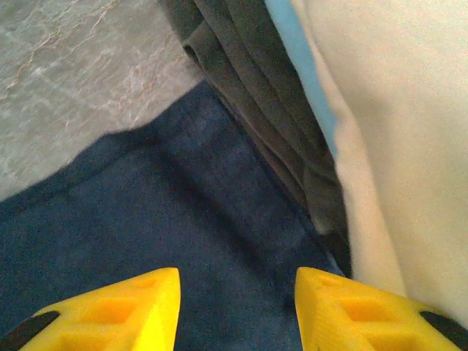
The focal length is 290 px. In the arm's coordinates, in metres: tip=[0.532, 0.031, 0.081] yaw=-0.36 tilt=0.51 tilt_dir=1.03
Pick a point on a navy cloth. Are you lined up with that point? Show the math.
Navy cloth: pixel (178, 191)
Going straight down, the gripper lands at: (227, 246)
Gap right in the picture ≈ -0.025 m
Gap up in the picture ≈ 0.028 m
Picture right, in the arm's axes = (cos(yaw), sin(yaw)) = (cos(-0.36), sin(-0.36)) = (0.936, -0.352)
Picture up, in the arm's axes = (-sin(yaw), cos(yaw)) = (0.352, 0.936)
Move = gap right * picture right + gap up * picture up = -0.025 * (0.936, -0.352) + 0.028 * (0.352, 0.936) = (-0.014, 0.035) m
Target = tip + move = (0.532, 0.031) + (-0.014, 0.035) = (0.518, 0.066) m
Distance to move = sqrt((-0.014)^2 + 0.035^2) = 0.038 m
Lined up (within 0.02 m)? 0.038 >= 0.02, so no
